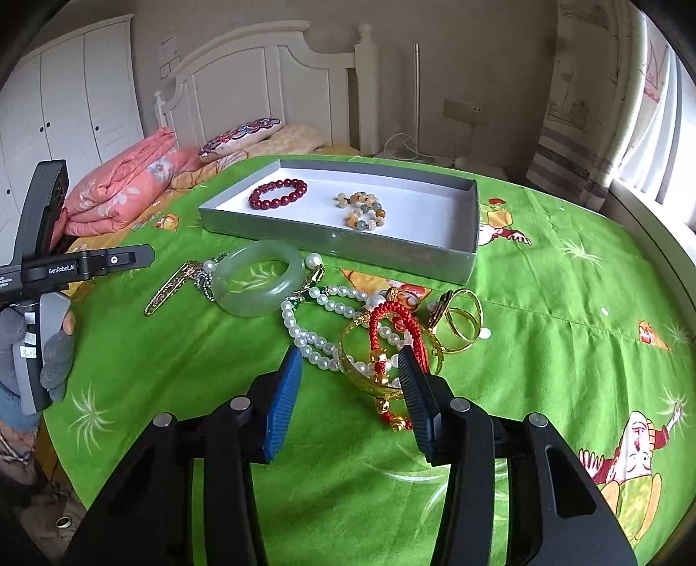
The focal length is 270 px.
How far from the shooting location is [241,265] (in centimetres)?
22.2

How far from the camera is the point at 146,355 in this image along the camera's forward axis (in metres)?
0.159

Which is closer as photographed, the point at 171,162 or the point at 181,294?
the point at 181,294

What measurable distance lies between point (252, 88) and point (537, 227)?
4.381 ft

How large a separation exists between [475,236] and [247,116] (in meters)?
1.363

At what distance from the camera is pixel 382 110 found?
0.912m

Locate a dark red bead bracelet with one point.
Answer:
[277,193]

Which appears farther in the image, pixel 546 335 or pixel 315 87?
pixel 315 87

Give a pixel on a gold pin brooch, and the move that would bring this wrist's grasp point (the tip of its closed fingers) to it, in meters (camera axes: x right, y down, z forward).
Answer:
(168, 290), offset (-0.171, -0.035, 0.079)

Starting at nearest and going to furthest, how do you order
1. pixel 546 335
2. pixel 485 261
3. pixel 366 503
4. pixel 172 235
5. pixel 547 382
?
pixel 366 503 → pixel 547 382 → pixel 546 335 → pixel 485 261 → pixel 172 235

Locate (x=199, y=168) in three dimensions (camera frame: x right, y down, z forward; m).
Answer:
(-0.657, -0.521, 0.944)

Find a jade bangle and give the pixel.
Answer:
(258,283)

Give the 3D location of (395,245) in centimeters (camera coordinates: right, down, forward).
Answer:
(3.4, -3.2, 19.7)

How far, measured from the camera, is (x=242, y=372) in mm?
152

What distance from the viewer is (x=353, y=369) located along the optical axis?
0.136m

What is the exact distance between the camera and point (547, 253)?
225 mm

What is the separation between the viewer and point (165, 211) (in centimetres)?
33.8

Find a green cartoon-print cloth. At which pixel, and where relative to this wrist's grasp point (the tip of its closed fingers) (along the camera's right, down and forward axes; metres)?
(544, 314), offset (0.151, -0.016, 0.039)

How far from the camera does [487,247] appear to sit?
0.236 metres

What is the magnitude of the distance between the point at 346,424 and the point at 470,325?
4.14 inches

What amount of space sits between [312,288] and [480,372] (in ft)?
0.414

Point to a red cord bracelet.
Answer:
(392, 322)

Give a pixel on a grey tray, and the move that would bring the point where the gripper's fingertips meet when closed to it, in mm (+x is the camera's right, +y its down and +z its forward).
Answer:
(331, 242), offset (-17, -75, 91)
